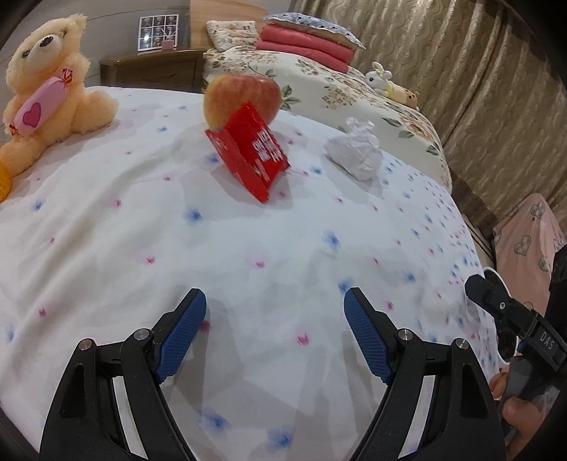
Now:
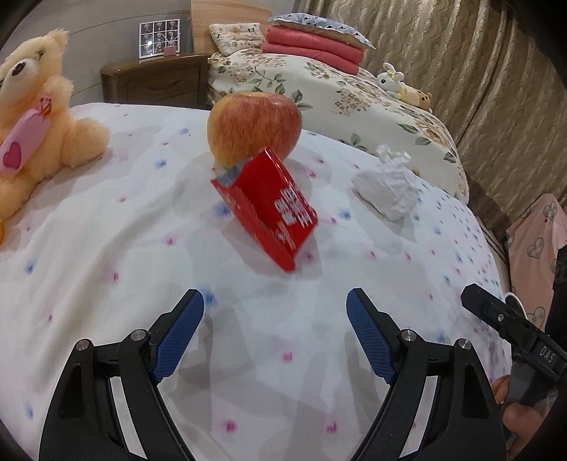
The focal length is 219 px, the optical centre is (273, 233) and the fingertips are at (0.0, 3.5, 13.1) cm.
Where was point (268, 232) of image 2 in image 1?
[248, 166]
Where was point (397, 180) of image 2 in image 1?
[361, 143]
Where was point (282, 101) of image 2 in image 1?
[266, 79]
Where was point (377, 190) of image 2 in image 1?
[345, 153]
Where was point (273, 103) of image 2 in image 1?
[258, 80]
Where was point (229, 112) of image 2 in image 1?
[222, 85]
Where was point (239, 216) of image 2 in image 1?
[225, 157]
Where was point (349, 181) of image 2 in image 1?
[322, 148]
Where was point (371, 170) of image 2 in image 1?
[339, 135]
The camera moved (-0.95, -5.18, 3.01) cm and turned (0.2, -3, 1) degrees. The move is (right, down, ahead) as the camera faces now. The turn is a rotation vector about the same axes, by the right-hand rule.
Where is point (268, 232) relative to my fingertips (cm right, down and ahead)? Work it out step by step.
In image 1: (248, 166)
Lens distortion: small
Without the rotation = (248, 166) rotated by (-0.2, 3, -1) degrees = (258, 167)
Parallax in y = 167 - 232 = -65 px
Pixels from centre = 167 - 233 = -66 px
Depth = (focal length * move down - pixels from centre * move ahead) / parallax = (219 * (-5.18) - (-66) * 3.01) / (-65) = (-1134.42 - (-198.66)) / (-65) = -935.76 / (-65) = 14.4 cm
Right of the camera = (x - centre x) * depth / focal length = (268 - 273) * 14.4 / 219 = -0.3 cm
Down from the camera = (y - centre y) * depth / focal length = (232 - 233) * 14.4 / 219 = -0.1 cm
Offset = (right, down, depth) - fingertips = (-0.3, -0.1, 14.4) - (0.0, 3.5, 13.1) = (-0.3, -3.6, 1.3) cm
Between the fingers? no
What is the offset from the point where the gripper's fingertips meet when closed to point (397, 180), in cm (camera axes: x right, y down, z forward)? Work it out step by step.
In image 1: (361, 143)
Lens distortion: too large to triangulate
Estimated depth ≈ 18.1 cm
Right of the camera ≈ 11.8 cm
Down from the camera ≈ -5.0 cm
Offset = (right, down, depth) - fingertips = (11.8, -5.0, 18.1) - (0.0, 3.5, 13.1) = (11.8, -8.5, 5.0) cm
Between the fingers? no
